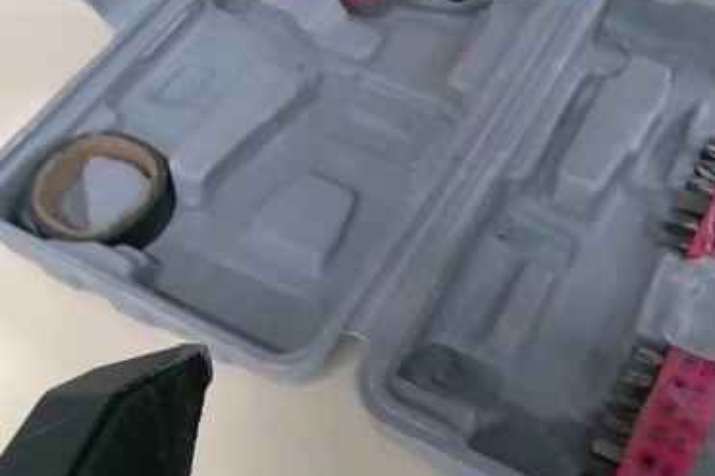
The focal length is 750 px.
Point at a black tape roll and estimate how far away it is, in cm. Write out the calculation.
Location: (145, 218)
Opposite edges: (32, 180), (174, 195)
Span in pixels = √((174 - 32)² + (195 - 180)²) = 143 px
True span ≈ 4.3 cm
Depth = focal length · true span / span in pixels = 750 · 4.3 / 143 = 22.6 cm
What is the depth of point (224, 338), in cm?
19.7
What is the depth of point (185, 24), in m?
0.267
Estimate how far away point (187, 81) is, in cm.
25.7
